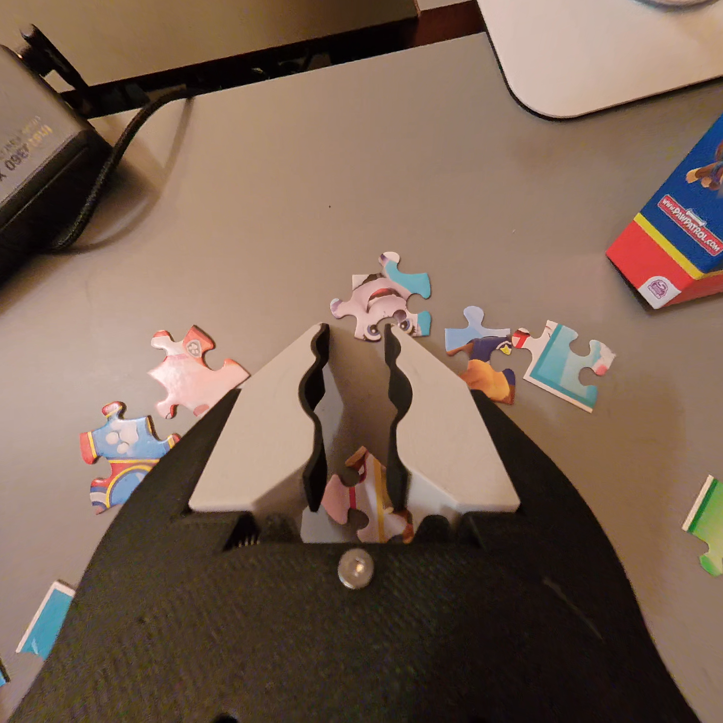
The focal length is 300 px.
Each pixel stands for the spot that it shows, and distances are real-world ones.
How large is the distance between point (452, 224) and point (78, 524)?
0.770 ft

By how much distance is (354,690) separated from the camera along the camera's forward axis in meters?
0.04

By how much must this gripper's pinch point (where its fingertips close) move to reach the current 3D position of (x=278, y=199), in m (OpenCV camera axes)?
(-0.044, -0.071, 0.007)

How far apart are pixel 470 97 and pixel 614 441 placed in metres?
0.20

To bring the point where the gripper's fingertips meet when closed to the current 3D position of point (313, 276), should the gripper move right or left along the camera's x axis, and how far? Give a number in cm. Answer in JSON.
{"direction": "left", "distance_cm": 2.5}

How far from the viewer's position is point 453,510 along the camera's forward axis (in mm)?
63

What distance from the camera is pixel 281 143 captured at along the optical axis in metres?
0.16

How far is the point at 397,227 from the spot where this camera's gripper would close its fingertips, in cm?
6.0

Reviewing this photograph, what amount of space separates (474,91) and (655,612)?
278 millimetres

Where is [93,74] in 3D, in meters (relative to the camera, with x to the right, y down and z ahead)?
(-0.146, -0.156, 0.165)

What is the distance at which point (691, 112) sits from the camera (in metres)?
0.17

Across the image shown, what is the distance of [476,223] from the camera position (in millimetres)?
160

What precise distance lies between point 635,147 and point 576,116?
0.118 ft

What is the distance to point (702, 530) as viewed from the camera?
14.6 centimetres

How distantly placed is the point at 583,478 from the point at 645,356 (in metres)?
0.07

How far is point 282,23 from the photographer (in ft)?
0.56

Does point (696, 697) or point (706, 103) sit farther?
point (706, 103)

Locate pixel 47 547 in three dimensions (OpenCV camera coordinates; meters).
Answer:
(-0.146, 0.086, 0.141)

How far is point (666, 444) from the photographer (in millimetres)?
149

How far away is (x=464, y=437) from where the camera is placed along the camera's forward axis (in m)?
0.08

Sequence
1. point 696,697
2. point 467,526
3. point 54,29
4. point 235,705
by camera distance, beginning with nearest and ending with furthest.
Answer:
point 235,705 < point 467,526 < point 696,697 < point 54,29

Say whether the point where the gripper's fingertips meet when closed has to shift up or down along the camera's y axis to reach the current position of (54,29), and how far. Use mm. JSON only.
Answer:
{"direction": "up", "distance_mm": 169}

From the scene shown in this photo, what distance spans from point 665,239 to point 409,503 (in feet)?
0.52

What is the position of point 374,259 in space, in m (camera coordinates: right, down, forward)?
(0.007, -0.053, 0.158)

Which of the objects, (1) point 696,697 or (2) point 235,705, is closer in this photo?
(2) point 235,705

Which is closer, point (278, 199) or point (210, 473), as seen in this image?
point (210, 473)

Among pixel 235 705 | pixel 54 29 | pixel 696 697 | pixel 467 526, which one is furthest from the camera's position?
pixel 54 29
